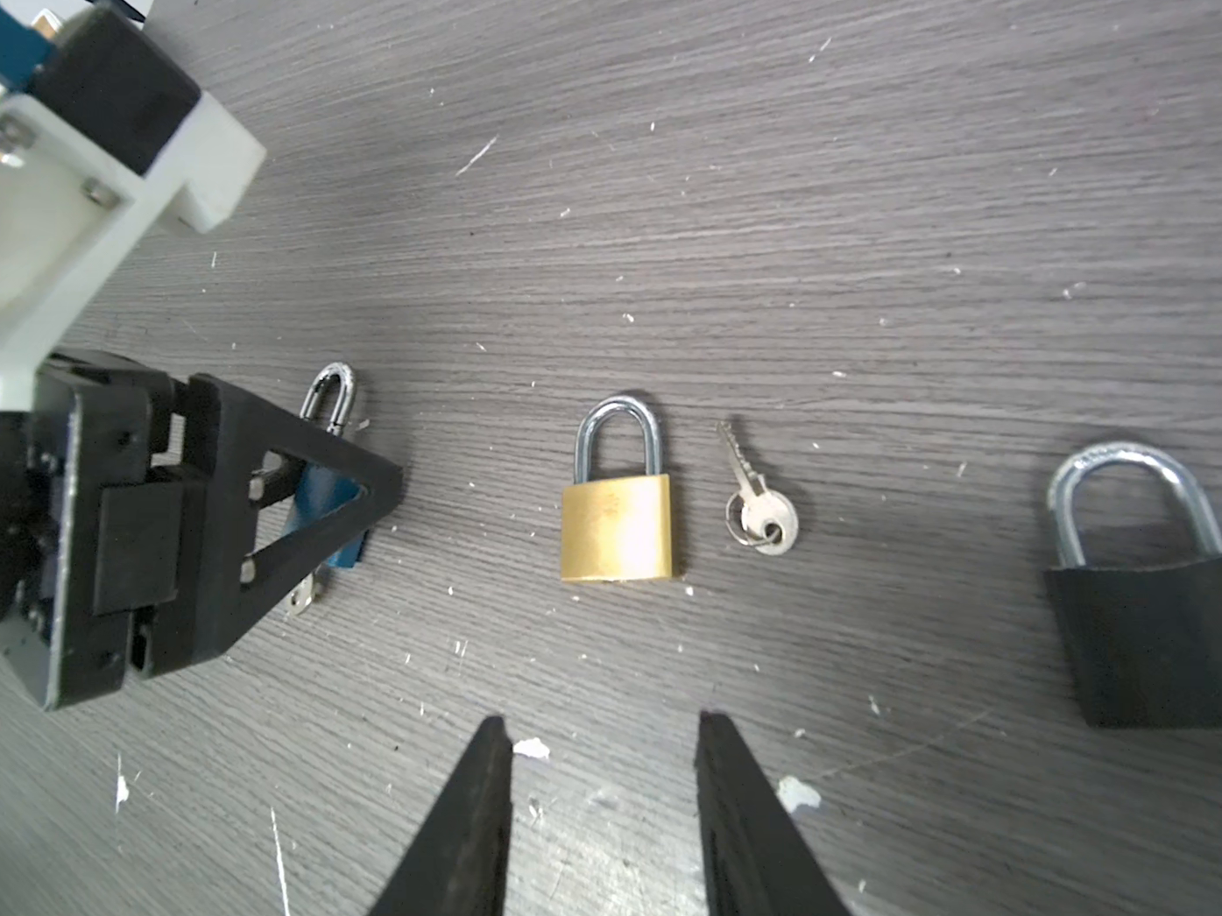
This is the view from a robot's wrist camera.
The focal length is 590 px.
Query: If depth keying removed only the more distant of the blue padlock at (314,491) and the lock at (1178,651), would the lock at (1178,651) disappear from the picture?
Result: no
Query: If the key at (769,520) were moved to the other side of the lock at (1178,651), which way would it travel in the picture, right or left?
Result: right
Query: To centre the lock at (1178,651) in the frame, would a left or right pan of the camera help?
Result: right
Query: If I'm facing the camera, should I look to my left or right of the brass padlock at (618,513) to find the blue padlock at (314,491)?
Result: right
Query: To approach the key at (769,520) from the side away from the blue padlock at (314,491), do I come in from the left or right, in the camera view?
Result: right
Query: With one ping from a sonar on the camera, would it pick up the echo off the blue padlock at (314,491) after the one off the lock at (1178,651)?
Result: yes
